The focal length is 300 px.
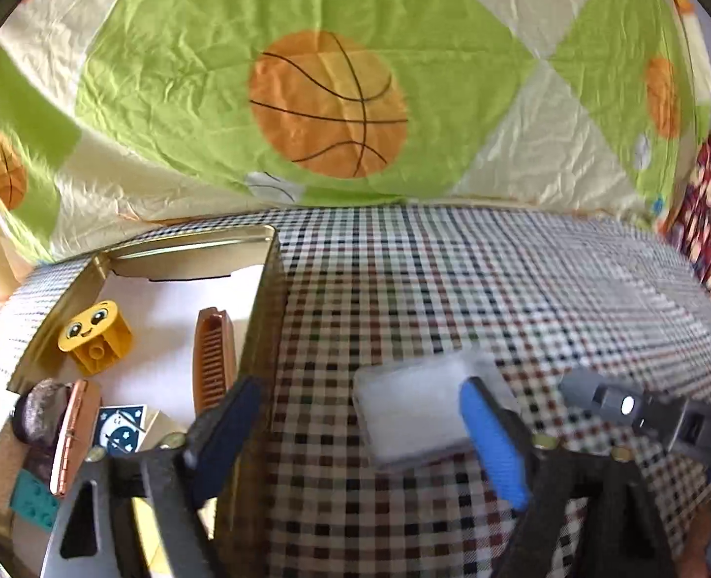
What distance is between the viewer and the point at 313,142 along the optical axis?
0.891 ft

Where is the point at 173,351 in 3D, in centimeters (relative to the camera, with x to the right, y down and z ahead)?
(-12.9, 4.3, 18.2)

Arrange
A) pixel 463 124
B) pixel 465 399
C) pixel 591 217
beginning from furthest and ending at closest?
1. pixel 591 217
2. pixel 463 124
3. pixel 465 399

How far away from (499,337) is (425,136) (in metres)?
0.212

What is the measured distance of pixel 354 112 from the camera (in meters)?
0.257

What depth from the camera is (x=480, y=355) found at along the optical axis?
0.158 m

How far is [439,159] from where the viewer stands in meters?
0.296

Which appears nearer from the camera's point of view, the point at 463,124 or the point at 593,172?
the point at 463,124

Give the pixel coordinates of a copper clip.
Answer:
(69, 436)

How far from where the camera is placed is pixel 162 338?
7.49 inches

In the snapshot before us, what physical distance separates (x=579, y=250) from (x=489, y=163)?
15.1 centimetres

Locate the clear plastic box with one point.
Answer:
[412,407]

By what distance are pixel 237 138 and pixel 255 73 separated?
70mm

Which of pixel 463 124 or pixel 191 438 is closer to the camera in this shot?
pixel 191 438

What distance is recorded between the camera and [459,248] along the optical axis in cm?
28.3

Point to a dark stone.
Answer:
(40,407)

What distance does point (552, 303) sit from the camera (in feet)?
0.718

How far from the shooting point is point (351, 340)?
199 mm

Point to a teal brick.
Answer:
(32, 500)

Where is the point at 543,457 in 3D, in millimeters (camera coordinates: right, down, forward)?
(51, 45, 61)

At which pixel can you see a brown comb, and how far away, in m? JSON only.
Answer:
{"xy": [215, 353], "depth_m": 0.166}

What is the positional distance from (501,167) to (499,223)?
7.0cm

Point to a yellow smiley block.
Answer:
(94, 336)
